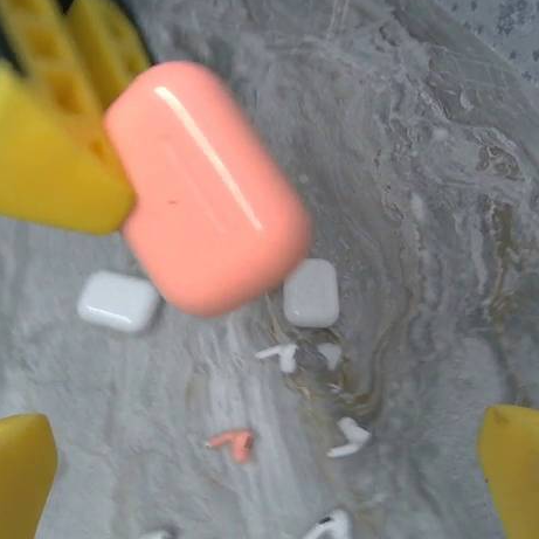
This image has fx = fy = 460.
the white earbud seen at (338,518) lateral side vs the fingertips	right
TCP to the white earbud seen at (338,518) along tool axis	4.8 in
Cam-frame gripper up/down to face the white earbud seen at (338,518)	down
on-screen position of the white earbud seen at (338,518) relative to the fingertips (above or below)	below
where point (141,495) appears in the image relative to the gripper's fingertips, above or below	below
